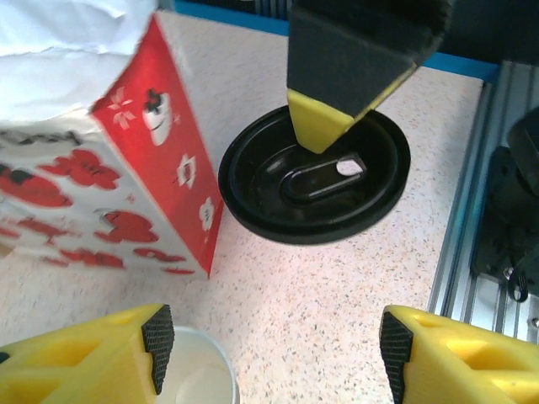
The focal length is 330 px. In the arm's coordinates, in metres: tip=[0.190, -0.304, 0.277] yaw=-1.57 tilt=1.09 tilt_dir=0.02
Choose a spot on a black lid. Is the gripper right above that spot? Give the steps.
Black lid: at (269, 194)
Spot straight below the gripper: (286, 397)
Offset right in the image ≈ -0.005 m
Offset up in the image ≈ 0.078 m
Image right, in the arm's axes = (cos(yaw), sin(yaw)) = (cos(-1.57), sin(-1.57)) = (0.001, -1.000)
Image up, in the arm's axes = (-sin(yaw), cos(yaw)) = (1.000, 0.001)
Move = offset right · image right + offset up · image up = -0.005 · (0.001, -1.000) + 0.078 · (1.000, 0.001) = (0.078, 0.005) m
Target = tip + move = (0.190, -0.304) + (0.078, 0.005) = (0.268, -0.299) m
Distance to move = √(0.078² + 0.005²) = 0.078 m
Lined up (within 0.02 m)? 0.078 ≥ 0.02, so no
